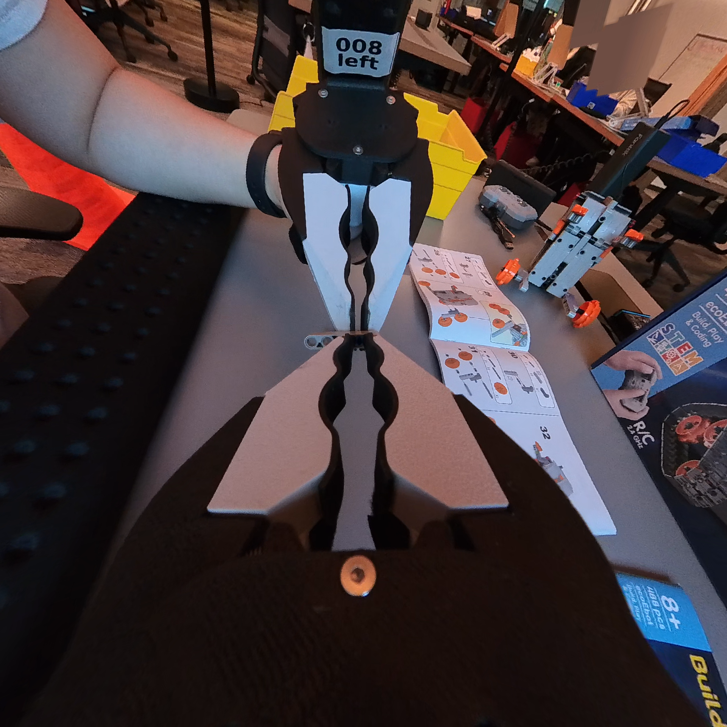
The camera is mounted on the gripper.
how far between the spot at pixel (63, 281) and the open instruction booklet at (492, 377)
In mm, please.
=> Roughly 365 mm in a straight line.
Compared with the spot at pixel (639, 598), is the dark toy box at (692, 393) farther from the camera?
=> Yes
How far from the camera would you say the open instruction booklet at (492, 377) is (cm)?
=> Its depth is about 30.3 cm.
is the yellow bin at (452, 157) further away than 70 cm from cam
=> No
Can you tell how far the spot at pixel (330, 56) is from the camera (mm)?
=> Around 165 mm.
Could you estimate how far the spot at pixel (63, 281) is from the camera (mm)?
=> Roughly 224 mm from the viewpoint.
